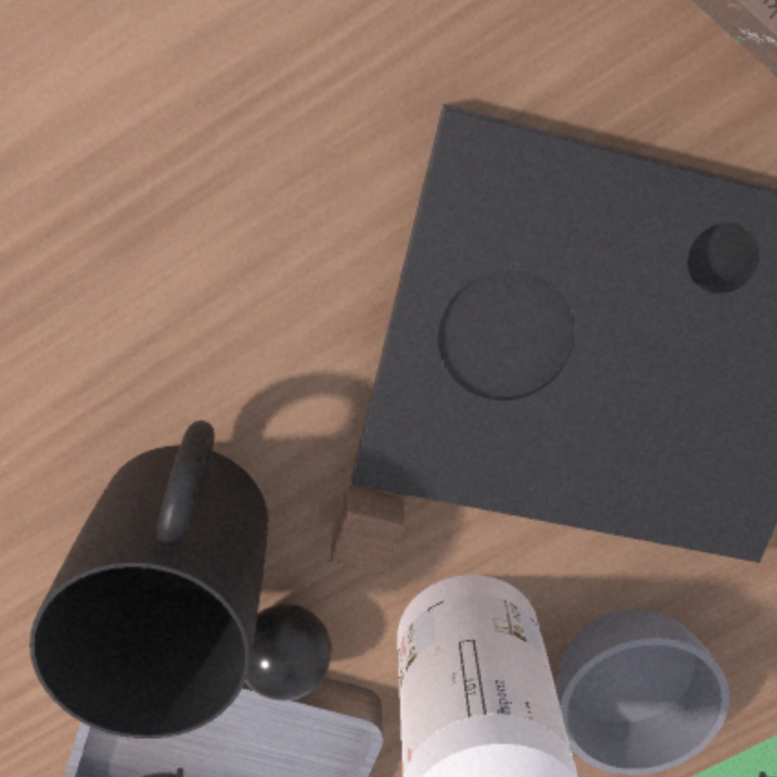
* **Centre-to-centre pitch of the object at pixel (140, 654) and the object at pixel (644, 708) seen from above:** 8in
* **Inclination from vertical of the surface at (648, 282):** 90 degrees
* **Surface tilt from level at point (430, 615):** 90 degrees
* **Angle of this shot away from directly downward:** 23 degrees
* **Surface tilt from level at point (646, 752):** 82 degrees
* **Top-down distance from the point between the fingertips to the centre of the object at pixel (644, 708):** 8in
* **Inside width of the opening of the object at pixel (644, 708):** 3in
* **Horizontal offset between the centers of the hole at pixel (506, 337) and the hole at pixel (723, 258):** 3in
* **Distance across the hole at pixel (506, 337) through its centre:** 2in
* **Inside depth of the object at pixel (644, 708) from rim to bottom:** 1in
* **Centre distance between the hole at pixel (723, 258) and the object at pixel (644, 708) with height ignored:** 8in
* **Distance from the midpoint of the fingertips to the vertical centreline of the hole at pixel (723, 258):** 5in
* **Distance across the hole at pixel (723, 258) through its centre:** 1in
